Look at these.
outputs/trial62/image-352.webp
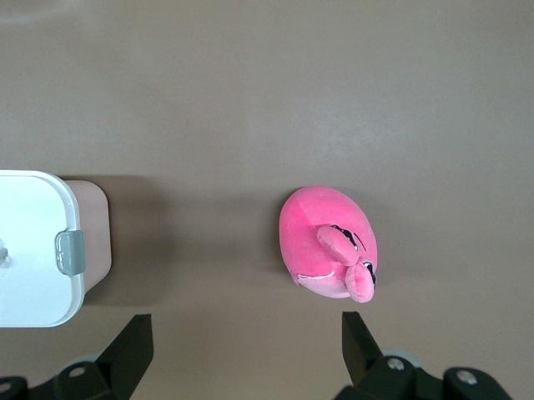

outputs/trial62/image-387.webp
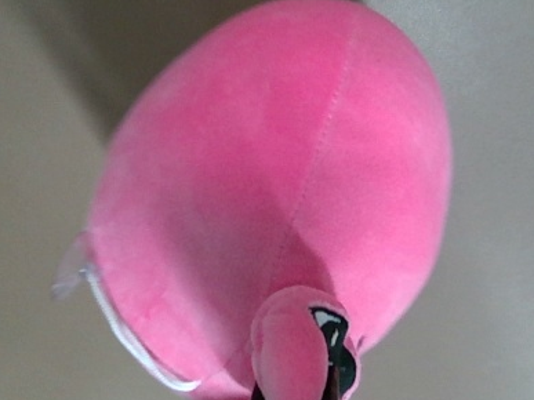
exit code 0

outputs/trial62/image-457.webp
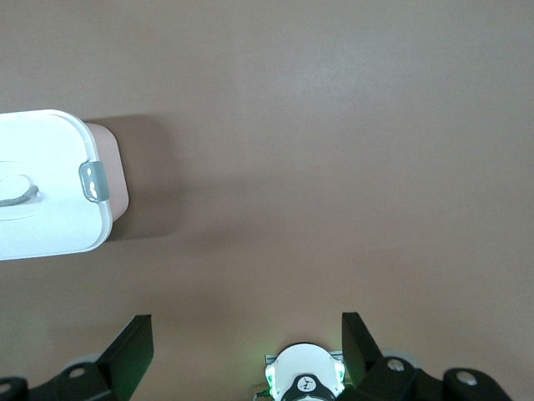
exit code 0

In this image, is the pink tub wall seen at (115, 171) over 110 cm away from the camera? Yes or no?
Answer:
No.
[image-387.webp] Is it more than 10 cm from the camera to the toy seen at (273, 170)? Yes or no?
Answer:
Yes.
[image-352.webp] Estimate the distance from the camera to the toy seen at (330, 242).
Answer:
39.9 cm.
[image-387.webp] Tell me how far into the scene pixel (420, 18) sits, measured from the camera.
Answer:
30.3 cm.
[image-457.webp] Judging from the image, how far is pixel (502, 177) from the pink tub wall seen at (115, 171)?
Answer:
76.8 cm.
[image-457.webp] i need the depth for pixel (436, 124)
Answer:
63.2 cm.
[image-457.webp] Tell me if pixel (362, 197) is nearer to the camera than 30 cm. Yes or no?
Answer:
No.
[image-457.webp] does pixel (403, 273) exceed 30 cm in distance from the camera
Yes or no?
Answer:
Yes.
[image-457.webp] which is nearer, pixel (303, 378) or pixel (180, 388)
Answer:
Pixel (303, 378).
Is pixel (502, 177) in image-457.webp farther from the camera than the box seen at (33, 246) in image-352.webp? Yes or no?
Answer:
Yes.
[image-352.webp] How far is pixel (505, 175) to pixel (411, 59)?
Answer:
26.6 cm.
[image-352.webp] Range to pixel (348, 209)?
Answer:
48.4 cm.
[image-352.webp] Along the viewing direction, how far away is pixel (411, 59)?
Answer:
55.2 cm.
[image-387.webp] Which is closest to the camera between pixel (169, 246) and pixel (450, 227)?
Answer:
Pixel (169, 246).
